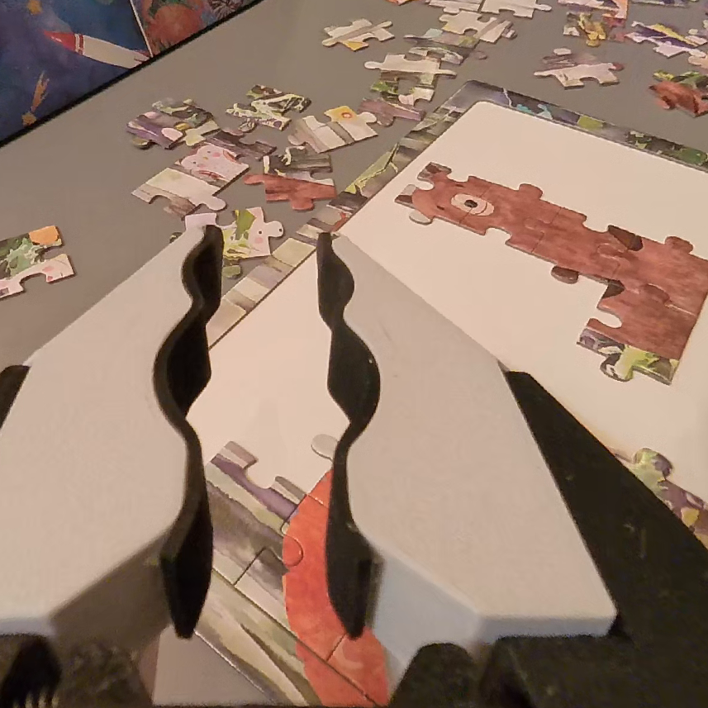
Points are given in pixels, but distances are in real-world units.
How far apart, point to point, are point [537, 87] and point [534, 662]? A rough figure will do. Reply in plain English.
Approximately 35 cm.

What's the camera's distance to point [537, 87]? A rough figure will do. Reply in plain English.
Looks like 36 cm.

What depth would a depth sensor at the camera report for point [497, 155]? A rough figure will do. Reply in plain English.
Point [497, 155] sits about 32 cm away.

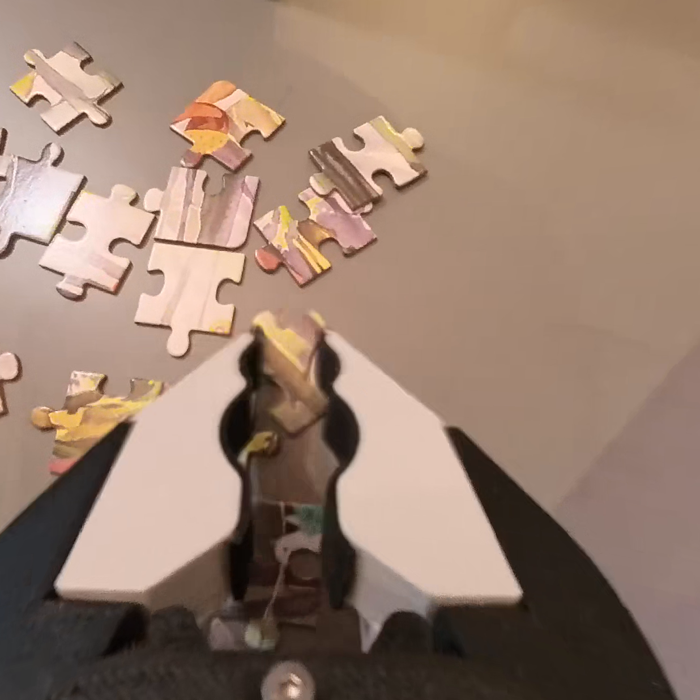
How far apart, point to point, are point [3, 146] and point [111, 180]? A rough figure will do. Reply in plain English.
Approximately 5 cm.

What's the camera's distance to point [3, 146]? A rough figure will do. Reply in plain English.
Looks like 17 cm.

What depth would a depth sensor at the camera report for point [251, 94]? A rough figure will do. Reply in plain English.
Point [251, 94] sits about 19 cm away.

